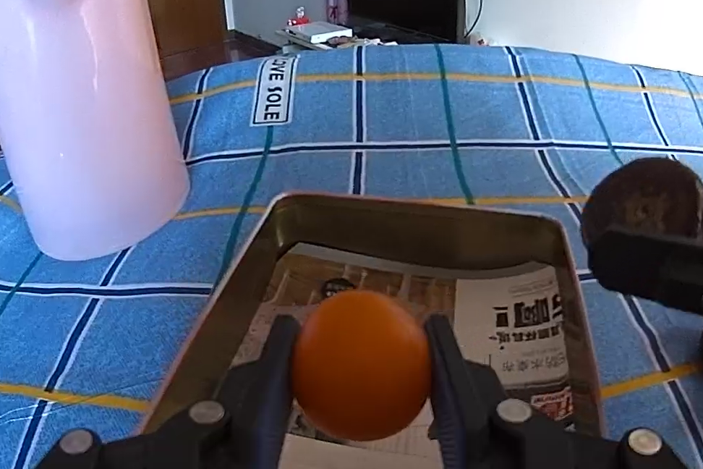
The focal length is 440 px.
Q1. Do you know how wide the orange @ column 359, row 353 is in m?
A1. 0.033 metres

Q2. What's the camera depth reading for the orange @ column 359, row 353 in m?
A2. 0.097 metres

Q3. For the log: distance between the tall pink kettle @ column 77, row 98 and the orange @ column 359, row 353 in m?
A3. 0.227 metres

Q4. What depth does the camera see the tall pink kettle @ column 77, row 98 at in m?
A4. 0.215 metres

